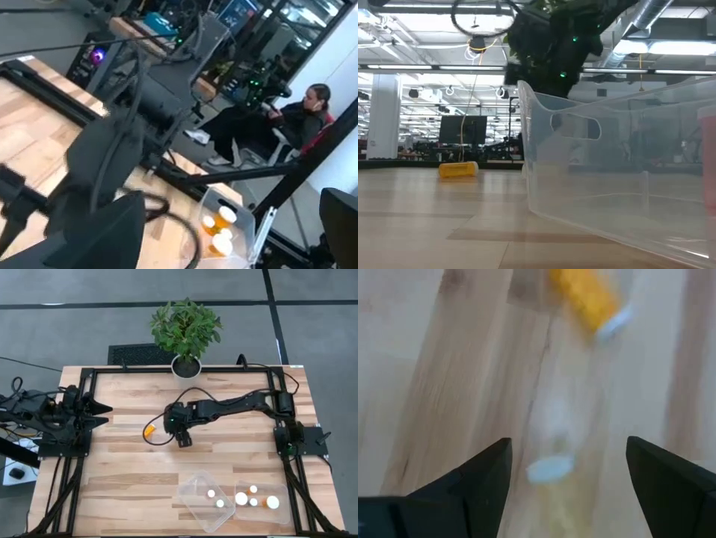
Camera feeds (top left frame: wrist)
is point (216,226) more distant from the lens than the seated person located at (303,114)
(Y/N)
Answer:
N
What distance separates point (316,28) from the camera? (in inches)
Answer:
Looks like 181.0 inches.
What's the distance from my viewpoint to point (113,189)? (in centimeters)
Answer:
About 30.3 centimeters from the camera.
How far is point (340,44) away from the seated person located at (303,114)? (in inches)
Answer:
I'd say 101.6 inches.
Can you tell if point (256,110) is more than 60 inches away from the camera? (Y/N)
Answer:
Y
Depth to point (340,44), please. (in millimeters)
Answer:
4508 millimeters, roughly.
